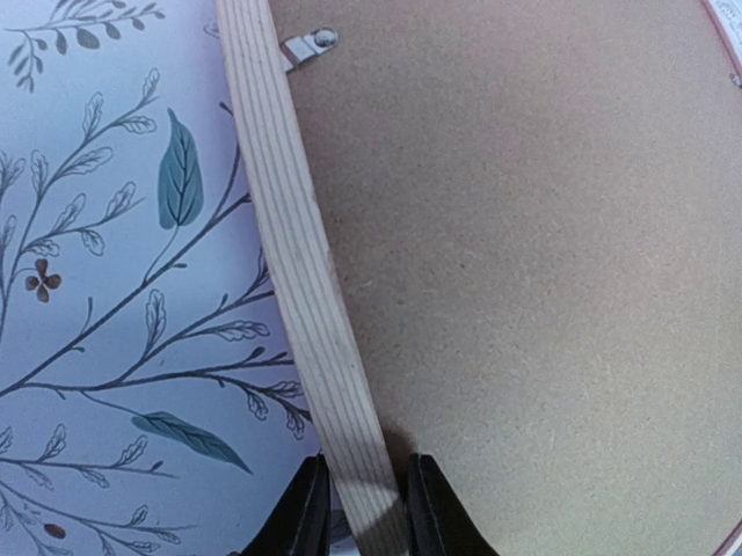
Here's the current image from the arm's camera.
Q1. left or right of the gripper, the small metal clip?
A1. left

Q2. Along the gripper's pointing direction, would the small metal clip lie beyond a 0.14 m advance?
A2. no

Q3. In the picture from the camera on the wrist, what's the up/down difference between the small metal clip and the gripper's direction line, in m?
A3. up 0.10

